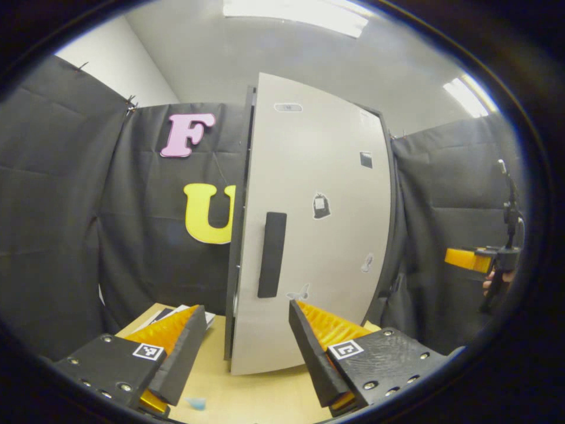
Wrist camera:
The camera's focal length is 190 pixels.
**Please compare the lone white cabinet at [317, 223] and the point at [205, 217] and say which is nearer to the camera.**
The lone white cabinet at [317, 223].

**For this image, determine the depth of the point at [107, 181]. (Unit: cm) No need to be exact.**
69 cm.

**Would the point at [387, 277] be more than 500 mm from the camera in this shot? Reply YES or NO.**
YES.

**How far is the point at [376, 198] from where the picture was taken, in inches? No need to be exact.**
16 in.

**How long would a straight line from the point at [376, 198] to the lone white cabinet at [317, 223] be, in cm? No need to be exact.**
18 cm.

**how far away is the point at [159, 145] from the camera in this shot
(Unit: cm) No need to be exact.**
82 cm.

